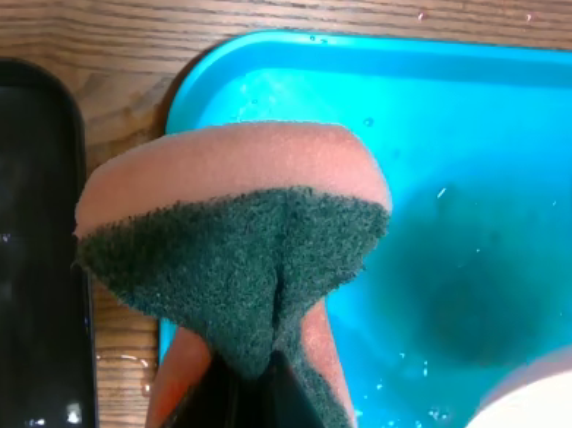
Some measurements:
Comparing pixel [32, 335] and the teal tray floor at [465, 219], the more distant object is the teal tray floor at [465, 219].
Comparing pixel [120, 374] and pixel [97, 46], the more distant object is pixel [120, 374].
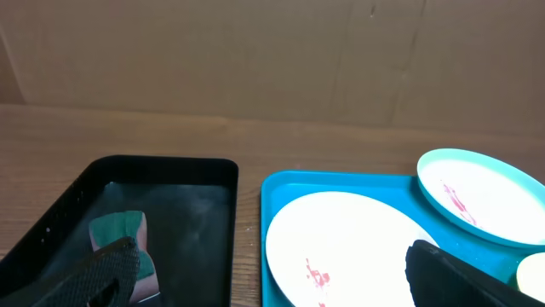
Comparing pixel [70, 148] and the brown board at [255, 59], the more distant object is the brown board at [255, 59].
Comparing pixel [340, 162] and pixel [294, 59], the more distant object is pixel [294, 59].
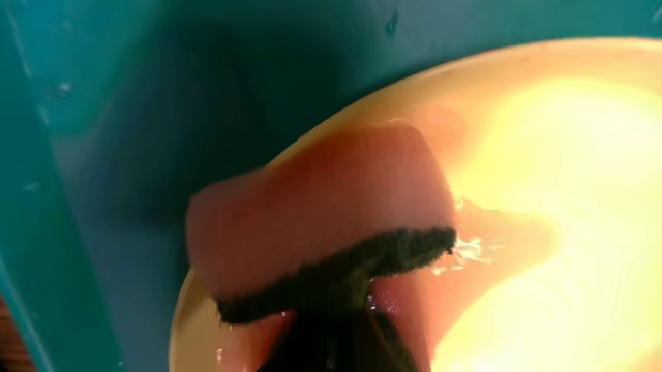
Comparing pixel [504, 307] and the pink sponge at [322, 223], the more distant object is pixel [504, 307].
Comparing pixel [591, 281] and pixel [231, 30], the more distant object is pixel [591, 281].
